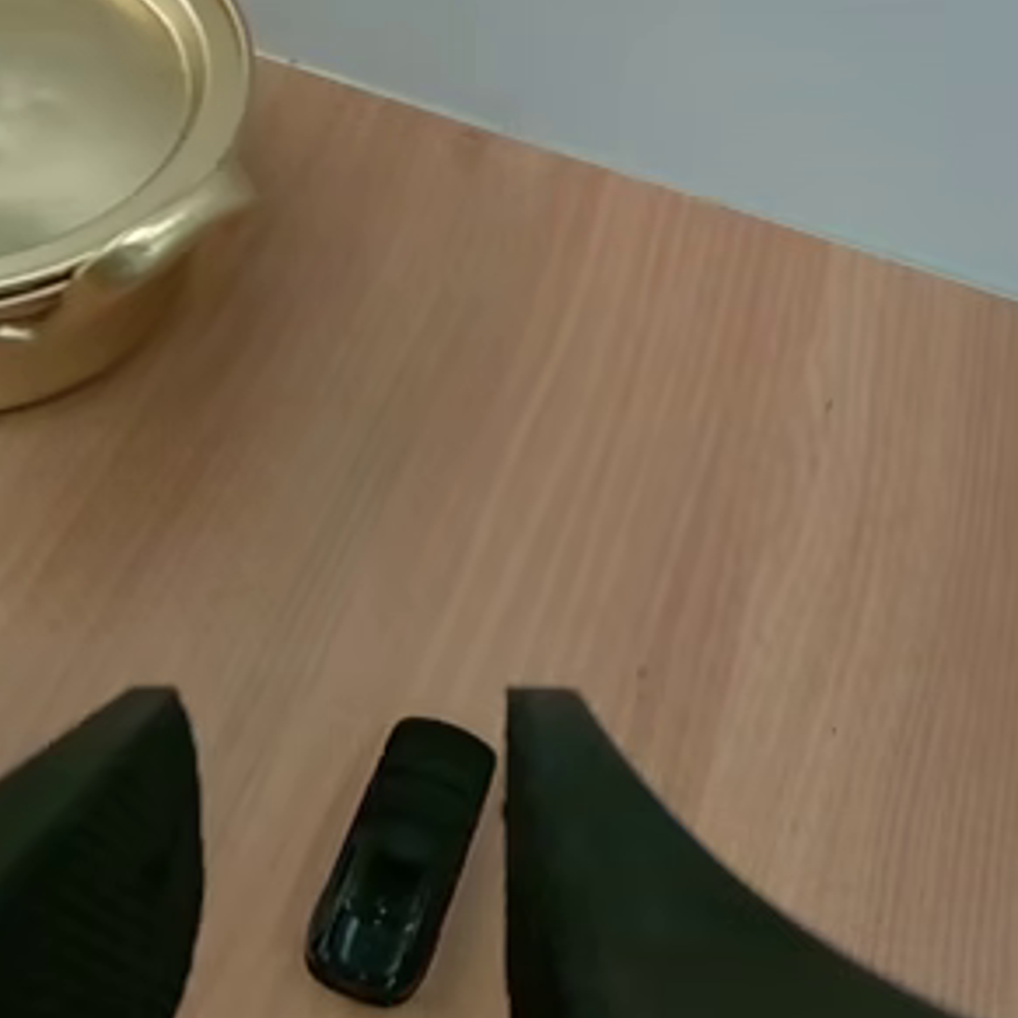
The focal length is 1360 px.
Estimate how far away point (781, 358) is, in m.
0.433
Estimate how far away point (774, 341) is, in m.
0.437
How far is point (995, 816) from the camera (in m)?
0.350
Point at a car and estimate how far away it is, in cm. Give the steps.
Location: (400, 855)
Opposite edges: (351, 999), (446, 725)
Span in pixels = √((446 - 351)² + (999 - 725)²) = 290 px
True span ≈ 6.5 cm
Distance = focal length · true span / span in pixels = 1360 · 6.5 / 290 = 30.5 cm
